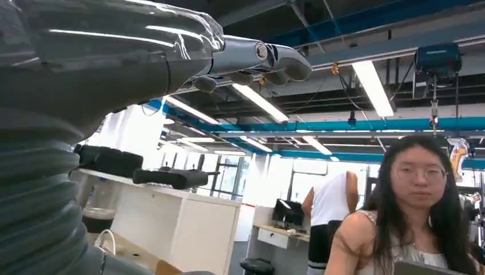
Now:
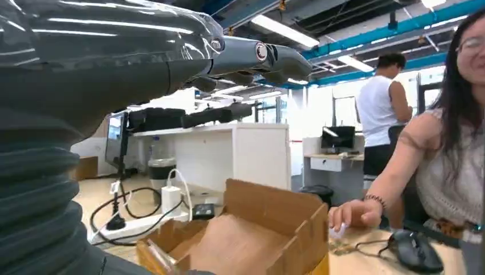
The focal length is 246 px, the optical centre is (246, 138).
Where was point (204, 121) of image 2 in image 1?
[157, 181]
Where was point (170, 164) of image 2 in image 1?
[107, 217]
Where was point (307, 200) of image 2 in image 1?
out of view
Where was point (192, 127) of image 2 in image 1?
[143, 183]
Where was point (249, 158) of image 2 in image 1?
[192, 232]
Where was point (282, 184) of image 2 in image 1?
[220, 264]
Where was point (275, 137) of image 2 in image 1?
[224, 214]
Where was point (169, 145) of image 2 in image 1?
[114, 188]
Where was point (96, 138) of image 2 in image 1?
hidden
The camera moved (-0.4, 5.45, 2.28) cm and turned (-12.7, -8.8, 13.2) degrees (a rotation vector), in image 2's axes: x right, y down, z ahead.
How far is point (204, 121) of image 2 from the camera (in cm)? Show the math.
In image 1: (157, 181)
Lens distortion: small
Without the rotation = (157, 181) rotated by (12.7, 8.8, -13.2) degrees = (204, 140)
Shift in y = 140 - 121 = 19 px
Pixels from centre = 140 - 138 = 2 px
Depth = (focal length * move down - pixels from centre * move ahead) / shift = (246 * 5.45 - 2 * 2.28) / 19 = (1340.7 - 4.56) / 19 = 1336.14 / 19 = 70.3 cm
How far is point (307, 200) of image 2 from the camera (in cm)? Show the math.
In image 1: out of view, so can't triangulate
Depth ≈ 30.3 cm
